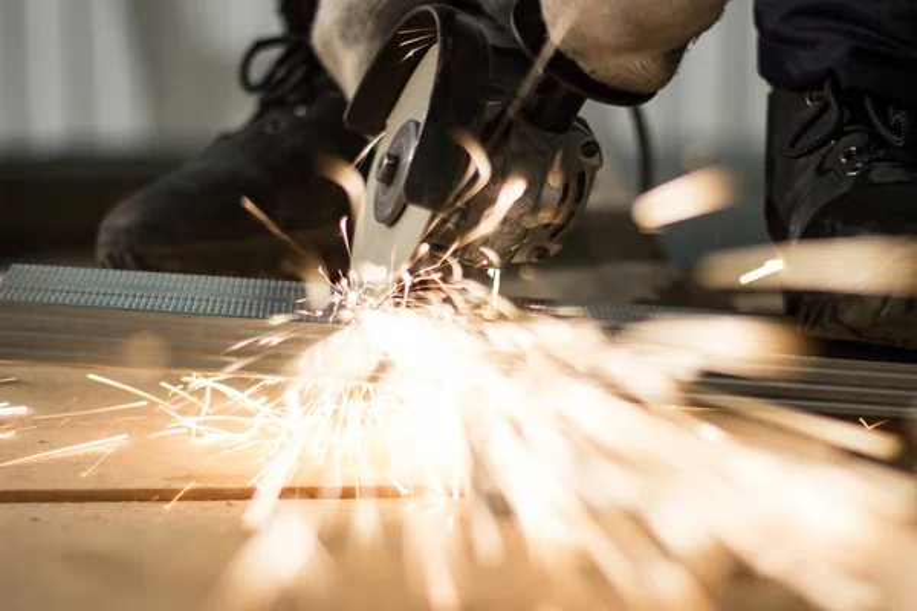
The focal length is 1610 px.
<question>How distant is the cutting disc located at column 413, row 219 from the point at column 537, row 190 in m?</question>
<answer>0.056 m</answer>
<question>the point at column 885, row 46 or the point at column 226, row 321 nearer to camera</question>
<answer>the point at column 226, row 321</answer>
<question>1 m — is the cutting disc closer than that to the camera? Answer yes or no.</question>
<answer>yes</answer>
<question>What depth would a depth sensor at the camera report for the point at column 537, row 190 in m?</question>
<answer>0.708 m</answer>
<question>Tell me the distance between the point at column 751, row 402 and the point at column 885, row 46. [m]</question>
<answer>0.217 m</answer>
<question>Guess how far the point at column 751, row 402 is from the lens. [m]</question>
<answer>0.704 m</answer>
